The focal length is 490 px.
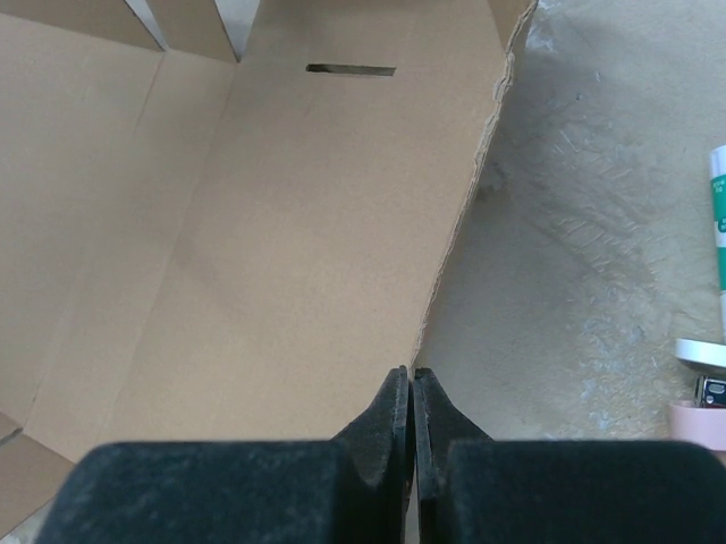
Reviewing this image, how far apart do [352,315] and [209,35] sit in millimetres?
180

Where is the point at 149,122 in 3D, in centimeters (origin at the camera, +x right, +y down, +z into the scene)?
(-12.8, -9.0, 31.4)

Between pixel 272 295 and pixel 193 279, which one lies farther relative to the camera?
pixel 193 279

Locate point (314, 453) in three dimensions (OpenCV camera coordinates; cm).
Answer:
(-0.3, 1.3, 3.4)

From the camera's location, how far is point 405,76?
244mm

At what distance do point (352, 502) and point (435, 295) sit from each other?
201 millimetres

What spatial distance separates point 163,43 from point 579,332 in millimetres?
295

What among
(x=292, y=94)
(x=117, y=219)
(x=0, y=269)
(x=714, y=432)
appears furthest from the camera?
(x=0, y=269)

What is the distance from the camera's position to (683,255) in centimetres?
20.0

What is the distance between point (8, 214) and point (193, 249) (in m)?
0.153

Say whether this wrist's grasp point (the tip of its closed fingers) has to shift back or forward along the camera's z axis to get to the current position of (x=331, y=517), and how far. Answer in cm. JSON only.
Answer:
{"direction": "back", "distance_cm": 11.3}

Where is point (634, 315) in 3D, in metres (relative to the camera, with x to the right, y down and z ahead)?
(0.120, 0.019, 0.205)

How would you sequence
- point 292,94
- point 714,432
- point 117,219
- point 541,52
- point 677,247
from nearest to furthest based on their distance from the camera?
point 714,432 < point 677,247 < point 541,52 < point 292,94 < point 117,219

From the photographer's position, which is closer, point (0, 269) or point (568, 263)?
point (568, 263)

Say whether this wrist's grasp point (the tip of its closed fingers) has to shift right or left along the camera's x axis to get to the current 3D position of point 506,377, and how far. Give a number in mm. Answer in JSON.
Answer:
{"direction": "right", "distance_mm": 52}

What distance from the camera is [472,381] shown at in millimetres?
228

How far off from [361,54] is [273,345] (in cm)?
15.6

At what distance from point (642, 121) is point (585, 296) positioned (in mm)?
85

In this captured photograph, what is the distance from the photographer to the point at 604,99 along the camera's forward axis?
222 mm

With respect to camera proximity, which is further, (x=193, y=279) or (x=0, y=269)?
(x=0, y=269)

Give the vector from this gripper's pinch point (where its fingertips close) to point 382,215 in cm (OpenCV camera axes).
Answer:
(-0.5, -5.5, 9.2)

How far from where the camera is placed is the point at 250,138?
11.08 inches

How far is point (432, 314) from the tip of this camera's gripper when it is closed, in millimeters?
88

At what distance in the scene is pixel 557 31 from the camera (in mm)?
234

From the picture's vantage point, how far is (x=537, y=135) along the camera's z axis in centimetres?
23.2

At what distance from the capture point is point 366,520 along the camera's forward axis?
0.156 ft

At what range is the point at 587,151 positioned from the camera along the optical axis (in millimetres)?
222
